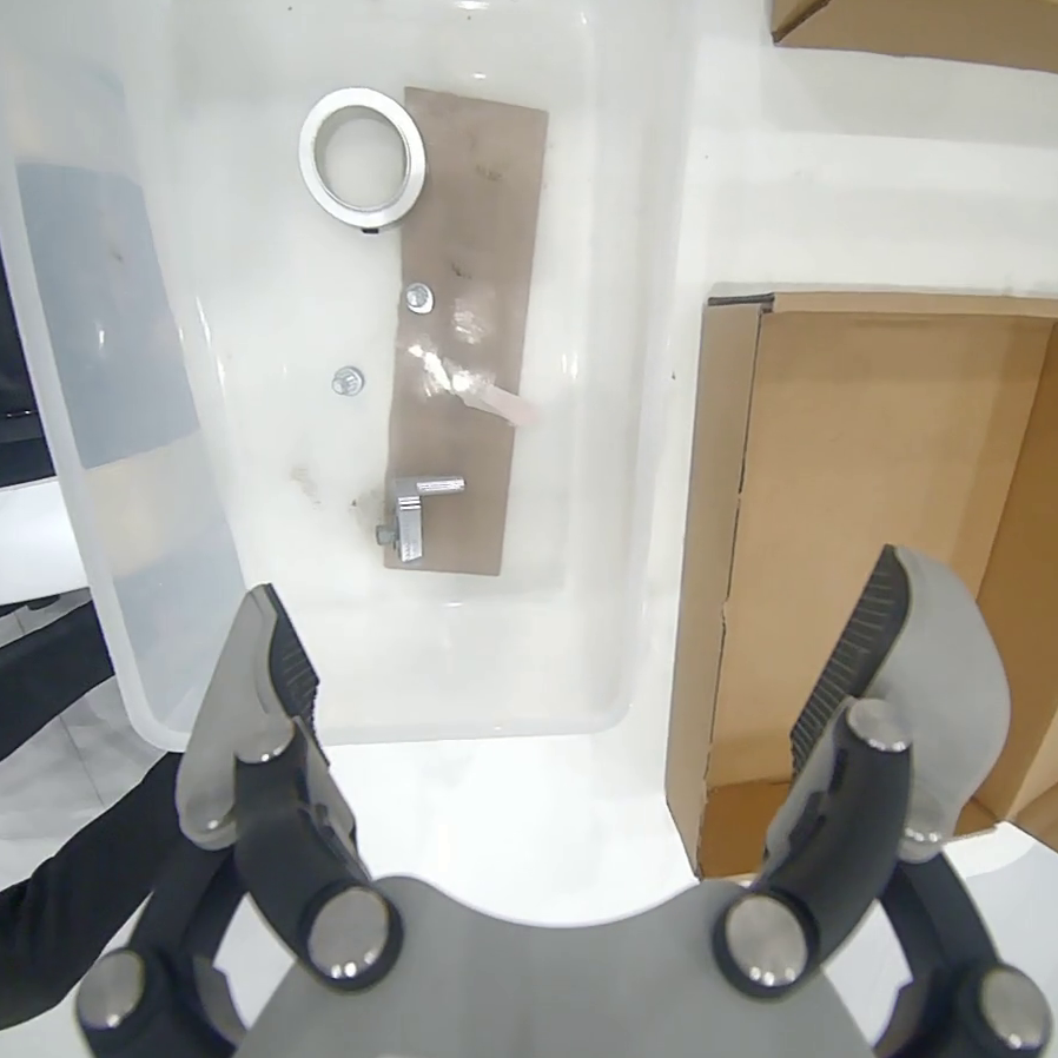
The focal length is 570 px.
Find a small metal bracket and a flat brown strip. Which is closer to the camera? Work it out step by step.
Small metal bracket: pixel (414, 513), depth ≈ 28.7 cm
Flat brown strip: pixel (468, 251), depth ≈ 24.9 cm
Comparison: 24.9 < 28.7
Closer to the camera: flat brown strip
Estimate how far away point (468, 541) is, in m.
0.302
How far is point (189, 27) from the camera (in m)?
0.200
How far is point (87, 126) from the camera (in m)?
0.170
